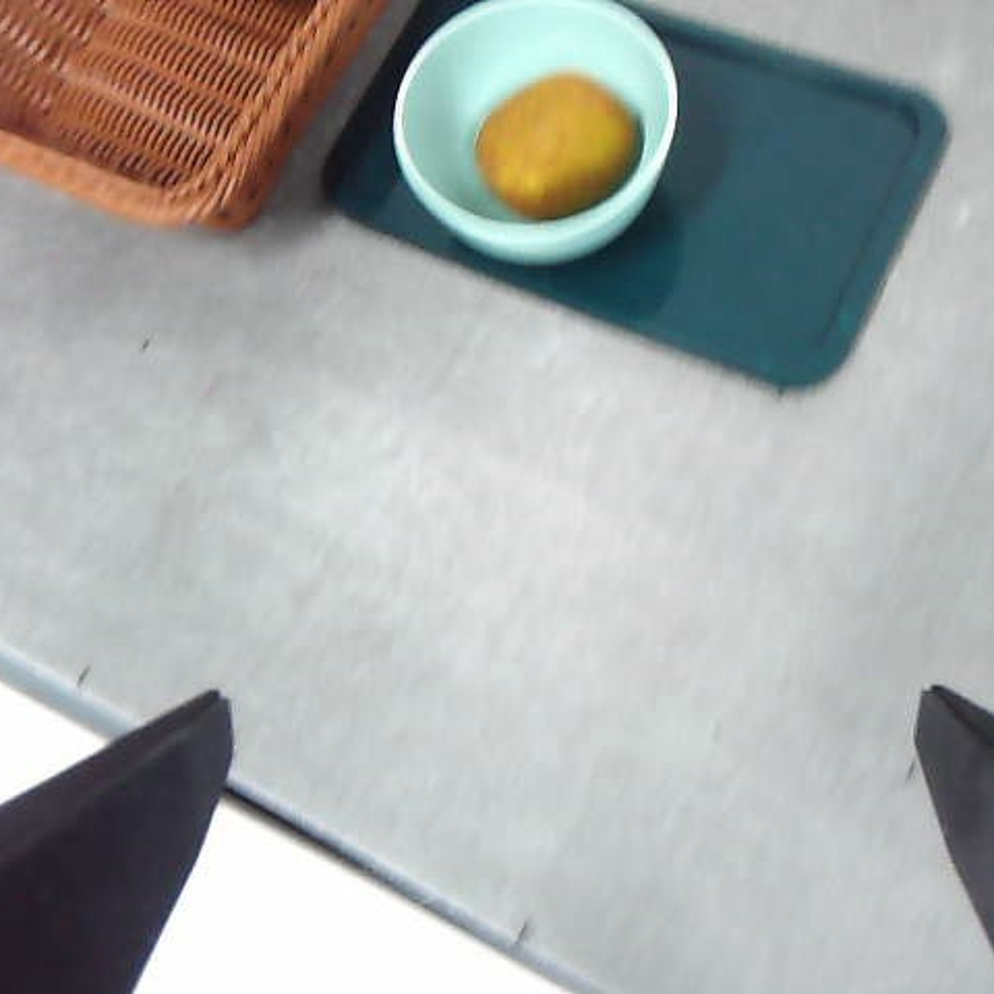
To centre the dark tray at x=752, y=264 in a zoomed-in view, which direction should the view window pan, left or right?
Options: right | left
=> right
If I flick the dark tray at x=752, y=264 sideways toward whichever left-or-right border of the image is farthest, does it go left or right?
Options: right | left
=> left
